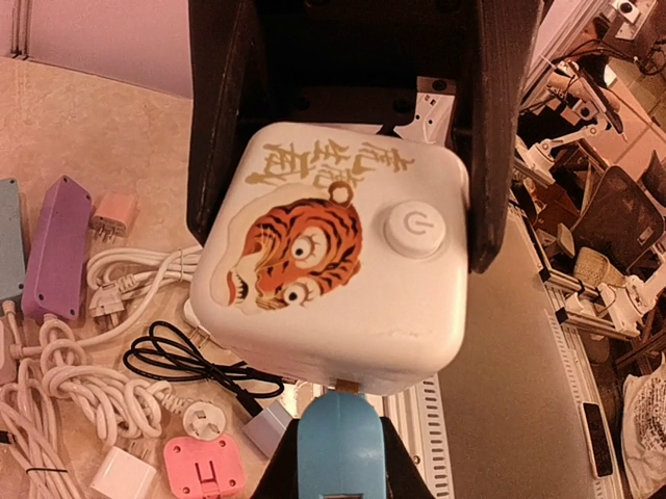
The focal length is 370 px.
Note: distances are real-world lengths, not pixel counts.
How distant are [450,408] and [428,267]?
1.374ft

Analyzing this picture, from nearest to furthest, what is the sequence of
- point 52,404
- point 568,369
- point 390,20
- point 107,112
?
point 390,20
point 52,404
point 107,112
point 568,369

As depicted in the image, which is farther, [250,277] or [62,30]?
[62,30]

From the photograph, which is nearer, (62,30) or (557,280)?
(62,30)

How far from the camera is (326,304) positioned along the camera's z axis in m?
0.067

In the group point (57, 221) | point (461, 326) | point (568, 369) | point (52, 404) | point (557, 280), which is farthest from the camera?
point (557, 280)

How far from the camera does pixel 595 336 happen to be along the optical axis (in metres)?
0.746

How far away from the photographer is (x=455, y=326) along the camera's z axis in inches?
2.63

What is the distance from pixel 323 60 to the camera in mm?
117

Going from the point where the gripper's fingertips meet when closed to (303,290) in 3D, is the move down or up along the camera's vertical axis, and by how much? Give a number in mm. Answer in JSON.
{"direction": "up", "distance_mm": 43}

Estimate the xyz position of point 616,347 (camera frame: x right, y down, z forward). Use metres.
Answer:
(2.348, 0.811, 2.358)

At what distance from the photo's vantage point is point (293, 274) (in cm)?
6.9

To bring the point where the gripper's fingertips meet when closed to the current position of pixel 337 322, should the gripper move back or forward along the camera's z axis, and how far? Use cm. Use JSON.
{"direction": "back", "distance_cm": 2.9}

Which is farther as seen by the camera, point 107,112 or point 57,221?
point 107,112

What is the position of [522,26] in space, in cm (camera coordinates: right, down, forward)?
(4.7, -5.6, 7.2)

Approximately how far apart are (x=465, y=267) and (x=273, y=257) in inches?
1.54

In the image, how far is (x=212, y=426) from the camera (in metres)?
0.257

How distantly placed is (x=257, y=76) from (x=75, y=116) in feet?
1.708

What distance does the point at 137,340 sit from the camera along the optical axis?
28.6 cm

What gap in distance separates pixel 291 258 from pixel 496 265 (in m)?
0.702

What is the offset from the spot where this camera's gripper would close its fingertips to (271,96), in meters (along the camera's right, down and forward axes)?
(-0.022, -0.102, 0.021)

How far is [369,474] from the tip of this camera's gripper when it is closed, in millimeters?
37

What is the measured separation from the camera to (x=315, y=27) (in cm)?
10.4

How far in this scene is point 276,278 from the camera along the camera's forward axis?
0.226 feet

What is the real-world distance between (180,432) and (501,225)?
12.23 inches

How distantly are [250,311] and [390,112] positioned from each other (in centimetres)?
9.8

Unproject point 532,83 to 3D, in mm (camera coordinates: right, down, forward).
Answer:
(403, -339, 621)
